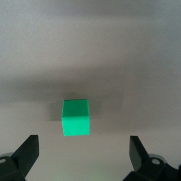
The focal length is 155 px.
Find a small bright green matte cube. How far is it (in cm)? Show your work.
Pixel: (76, 118)
Opposite edges: (74, 100), (76, 135)
Size in the image = √((76 − 74)² + (135 − 100)²) = 35 px
Actual size ≈ 4.4 cm
Depth = focal length × actual size / size in the image = 155 × 4.4 / 35 = 19.5 cm
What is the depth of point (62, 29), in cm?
15.7
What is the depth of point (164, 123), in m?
0.243
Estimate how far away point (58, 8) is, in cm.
14.5
